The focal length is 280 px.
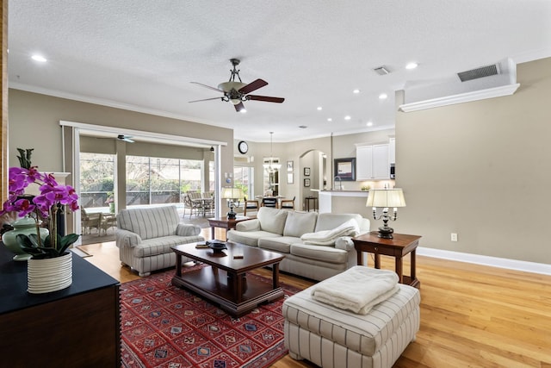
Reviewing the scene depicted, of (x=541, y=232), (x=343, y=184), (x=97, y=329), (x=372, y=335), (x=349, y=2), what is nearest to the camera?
(x=97, y=329)

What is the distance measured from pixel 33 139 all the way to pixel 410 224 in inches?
262

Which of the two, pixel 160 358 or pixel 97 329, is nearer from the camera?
pixel 97 329

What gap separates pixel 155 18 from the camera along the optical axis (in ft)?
9.00

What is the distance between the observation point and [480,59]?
3727 mm

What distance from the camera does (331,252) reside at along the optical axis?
337 centimetres

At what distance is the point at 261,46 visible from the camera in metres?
3.32

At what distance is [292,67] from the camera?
3949 millimetres

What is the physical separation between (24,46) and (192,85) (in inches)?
82.4

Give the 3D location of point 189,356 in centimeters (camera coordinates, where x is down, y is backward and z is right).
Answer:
(127, -204, -63)

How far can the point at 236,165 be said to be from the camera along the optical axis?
10.4 metres

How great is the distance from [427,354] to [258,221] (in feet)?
10.8

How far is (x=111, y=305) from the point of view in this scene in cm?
125

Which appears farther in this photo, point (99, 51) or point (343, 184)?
point (343, 184)

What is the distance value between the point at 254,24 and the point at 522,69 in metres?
3.80

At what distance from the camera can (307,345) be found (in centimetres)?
189

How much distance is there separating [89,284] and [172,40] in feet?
9.36

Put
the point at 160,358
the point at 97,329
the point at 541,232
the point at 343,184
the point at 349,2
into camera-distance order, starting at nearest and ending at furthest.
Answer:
the point at 97,329 < the point at 160,358 < the point at 349,2 < the point at 541,232 < the point at 343,184

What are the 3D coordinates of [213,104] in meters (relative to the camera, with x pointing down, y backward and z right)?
(-1.65, -5.77, -1.29)

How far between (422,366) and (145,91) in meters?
5.36

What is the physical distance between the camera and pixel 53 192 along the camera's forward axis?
1.20 meters

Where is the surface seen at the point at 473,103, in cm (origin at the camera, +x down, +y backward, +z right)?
(-124, -427, 306)
